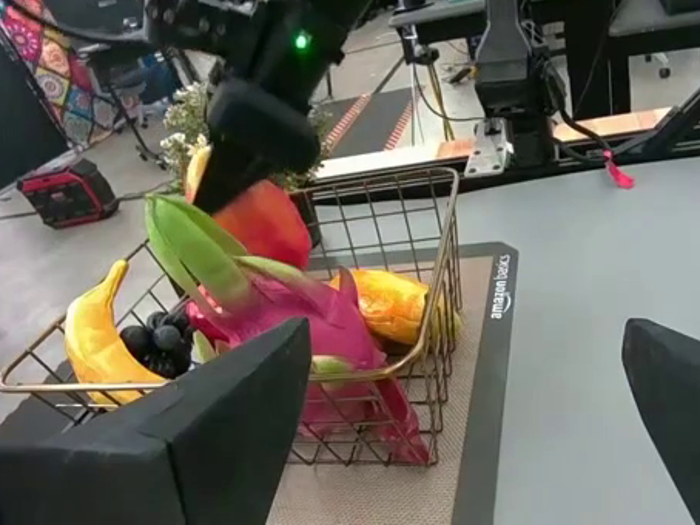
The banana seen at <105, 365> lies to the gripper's left.
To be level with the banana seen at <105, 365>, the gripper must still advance 18.7 cm.
